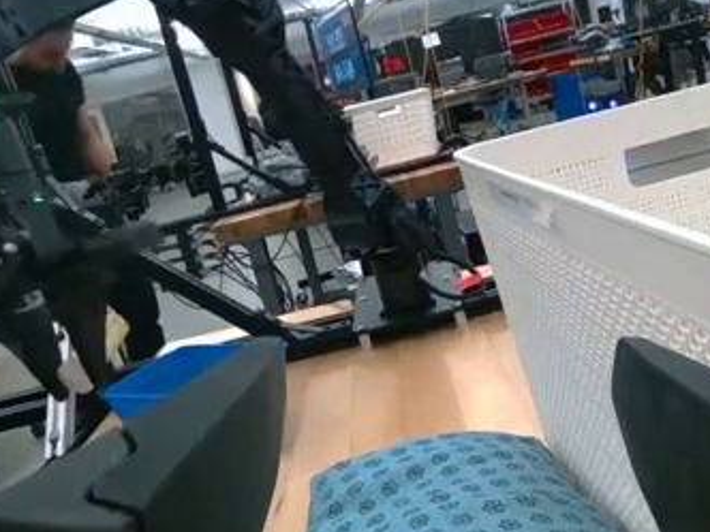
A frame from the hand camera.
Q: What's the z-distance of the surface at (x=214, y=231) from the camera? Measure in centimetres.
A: It's roughly 207.4 centimetres from the lens.
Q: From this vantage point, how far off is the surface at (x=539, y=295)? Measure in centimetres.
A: Roughly 28.4 centimetres.
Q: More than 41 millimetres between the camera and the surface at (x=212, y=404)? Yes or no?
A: Yes.
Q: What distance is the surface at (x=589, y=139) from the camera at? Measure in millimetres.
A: That's 415 millimetres.
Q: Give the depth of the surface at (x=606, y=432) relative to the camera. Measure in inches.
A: 10.9 inches.
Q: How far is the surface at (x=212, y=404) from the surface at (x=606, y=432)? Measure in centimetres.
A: Looks like 23.4 centimetres.
